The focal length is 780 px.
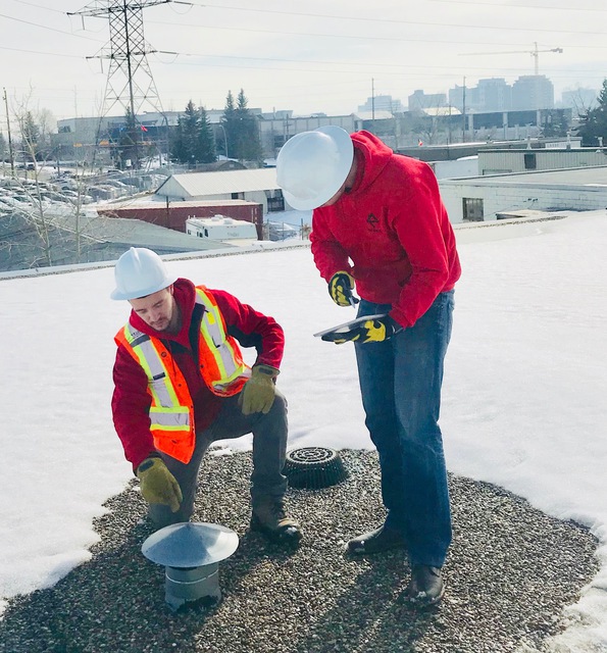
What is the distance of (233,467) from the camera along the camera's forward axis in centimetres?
410

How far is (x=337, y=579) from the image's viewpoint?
300cm

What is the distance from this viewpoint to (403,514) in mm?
3223

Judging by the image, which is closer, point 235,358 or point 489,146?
point 235,358

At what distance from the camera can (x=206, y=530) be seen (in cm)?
290

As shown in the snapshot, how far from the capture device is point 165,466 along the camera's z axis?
3.08 metres

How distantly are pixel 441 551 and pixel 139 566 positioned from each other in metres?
1.22

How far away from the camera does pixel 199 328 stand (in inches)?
128

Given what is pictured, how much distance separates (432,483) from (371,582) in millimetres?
460

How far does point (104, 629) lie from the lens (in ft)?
9.01

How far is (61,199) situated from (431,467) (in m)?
36.9

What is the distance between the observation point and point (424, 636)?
103 inches

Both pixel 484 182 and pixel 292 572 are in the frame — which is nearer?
pixel 292 572

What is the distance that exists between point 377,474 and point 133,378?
144 cm

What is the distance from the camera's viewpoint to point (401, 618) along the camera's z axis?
2723 millimetres

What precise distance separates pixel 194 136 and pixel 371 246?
192 feet

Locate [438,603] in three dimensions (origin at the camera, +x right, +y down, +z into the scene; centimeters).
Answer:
(48, 99, 279)

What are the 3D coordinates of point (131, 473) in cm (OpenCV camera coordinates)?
(-92, 78, 416)

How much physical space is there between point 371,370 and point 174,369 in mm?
799

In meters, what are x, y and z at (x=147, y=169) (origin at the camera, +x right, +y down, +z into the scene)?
(-9.85, -9.88, 49.44)

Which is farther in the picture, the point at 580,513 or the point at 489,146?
the point at 489,146

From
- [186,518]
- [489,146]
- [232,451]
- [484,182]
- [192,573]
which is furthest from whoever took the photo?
[489,146]

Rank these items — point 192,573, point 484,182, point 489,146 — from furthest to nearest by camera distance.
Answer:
point 489,146, point 484,182, point 192,573
